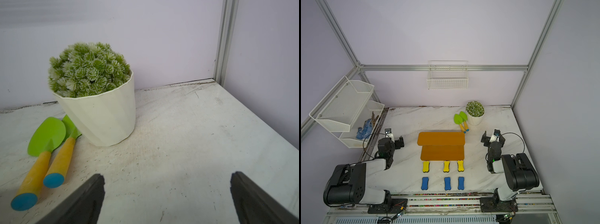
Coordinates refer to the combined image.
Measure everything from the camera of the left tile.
What distance is the green plant at pixel x=89, y=69 from the camera at? -> 213 mm
Is it a move to the right to line the TCP up with the green plant at pixel x=89, y=69? Yes or no? -> no
In the gripper's own coordinates, how far up or down is the green plant at pixel x=89, y=69 from its approach axis? -> up by 38 mm
